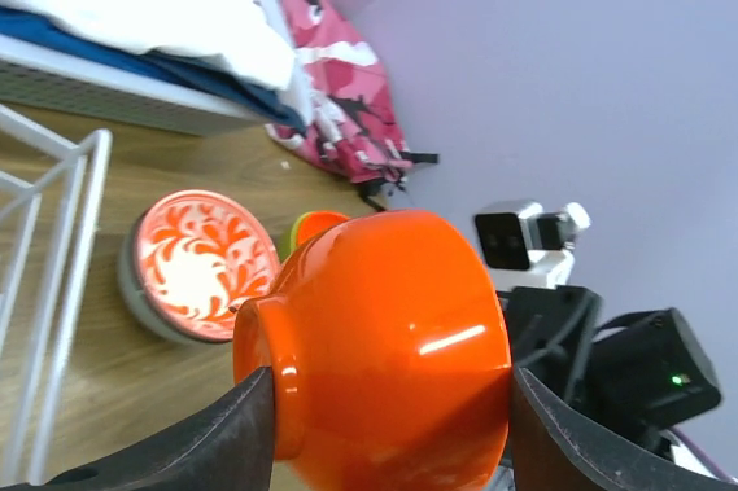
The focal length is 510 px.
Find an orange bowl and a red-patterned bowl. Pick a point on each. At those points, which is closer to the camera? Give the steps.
Orange bowl: at (376, 363), depth ≈ 12.9 cm
Red-patterned bowl: at (195, 259), depth ≈ 40.7 cm
Compare the depths: 12.9 < 40.7
Closer: orange bowl
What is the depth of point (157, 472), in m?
0.077
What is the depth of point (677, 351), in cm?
30.3
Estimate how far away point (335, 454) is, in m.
0.136
